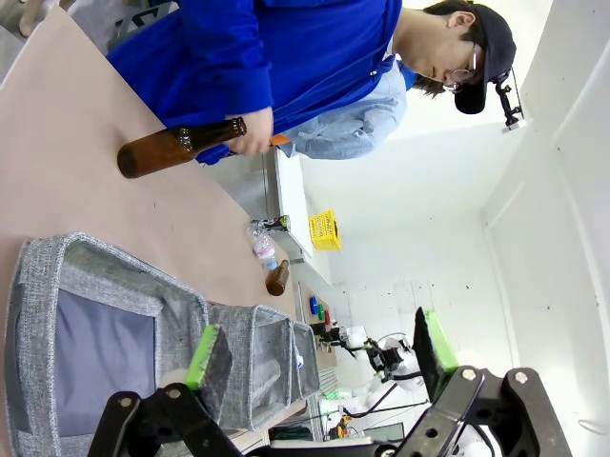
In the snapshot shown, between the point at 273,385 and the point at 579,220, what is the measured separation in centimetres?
216.1

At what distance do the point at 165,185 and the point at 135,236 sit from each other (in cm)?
13.8

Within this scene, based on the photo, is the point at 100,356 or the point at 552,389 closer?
the point at 100,356

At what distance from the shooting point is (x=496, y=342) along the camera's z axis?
322.2 centimetres

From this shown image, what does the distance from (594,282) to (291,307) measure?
194.3cm

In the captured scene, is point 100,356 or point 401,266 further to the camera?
point 401,266

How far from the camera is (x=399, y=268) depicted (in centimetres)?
382.6

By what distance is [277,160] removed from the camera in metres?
1.521

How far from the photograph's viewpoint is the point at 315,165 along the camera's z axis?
265.3 centimetres

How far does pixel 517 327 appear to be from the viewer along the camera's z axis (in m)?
3.065

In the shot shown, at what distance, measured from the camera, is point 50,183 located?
0.304 meters

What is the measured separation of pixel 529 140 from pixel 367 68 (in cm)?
223.6

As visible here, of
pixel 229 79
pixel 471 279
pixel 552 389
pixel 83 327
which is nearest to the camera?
pixel 83 327

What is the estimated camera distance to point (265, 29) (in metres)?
0.506

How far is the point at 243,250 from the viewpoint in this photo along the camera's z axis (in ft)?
2.911

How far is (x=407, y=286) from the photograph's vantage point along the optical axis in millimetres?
3746

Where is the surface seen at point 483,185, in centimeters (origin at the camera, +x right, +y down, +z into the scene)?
(168.8, -46.5, 296.9)

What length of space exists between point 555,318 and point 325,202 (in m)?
2.325

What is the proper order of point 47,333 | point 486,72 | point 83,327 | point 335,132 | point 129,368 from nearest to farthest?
point 47,333 → point 83,327 → point 129,368 → point 486,72 → point 335,132

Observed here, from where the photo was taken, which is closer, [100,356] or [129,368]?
[100,356]

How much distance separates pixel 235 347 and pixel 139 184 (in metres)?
0.297

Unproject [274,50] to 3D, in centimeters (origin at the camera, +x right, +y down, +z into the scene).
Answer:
(-5.4, -31.5, 53.6)

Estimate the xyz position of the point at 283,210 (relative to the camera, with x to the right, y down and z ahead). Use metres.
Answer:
(-0.095, -0.097, 1.446)
